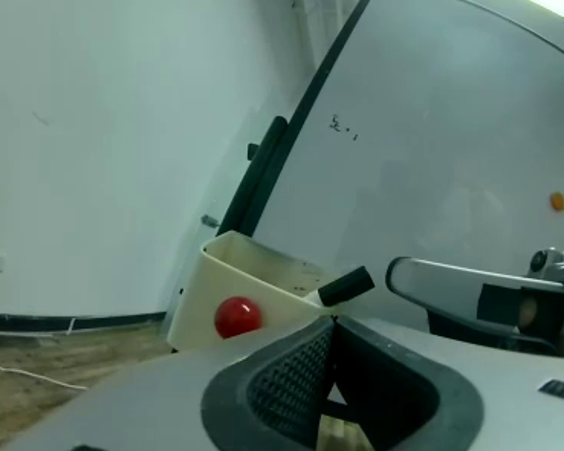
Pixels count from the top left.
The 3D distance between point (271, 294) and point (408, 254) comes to 18.2 cm.
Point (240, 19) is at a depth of 155.8 cm.
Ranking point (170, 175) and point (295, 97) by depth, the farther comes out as point (295, 97).
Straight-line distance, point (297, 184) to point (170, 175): 173.6 cm.
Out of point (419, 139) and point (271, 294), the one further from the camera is point (419, 139).
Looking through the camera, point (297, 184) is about 29.3 cm away.
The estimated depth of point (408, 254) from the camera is 25.0 cm.
